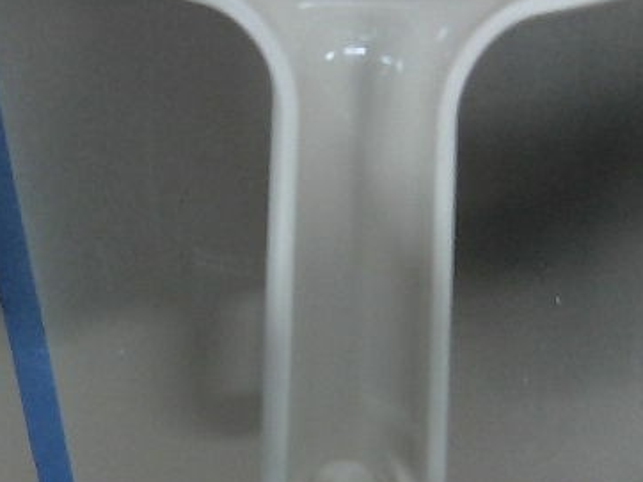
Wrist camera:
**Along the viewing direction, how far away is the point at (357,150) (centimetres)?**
16 centimetres, roughly.

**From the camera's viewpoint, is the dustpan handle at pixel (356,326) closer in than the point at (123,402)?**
Yes

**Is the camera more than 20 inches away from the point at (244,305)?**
No

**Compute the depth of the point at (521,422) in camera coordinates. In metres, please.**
Estimated at 0.23 metres.

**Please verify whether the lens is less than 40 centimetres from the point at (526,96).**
Yes

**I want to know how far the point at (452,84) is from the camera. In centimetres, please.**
I'd estimate 17 centimetres.

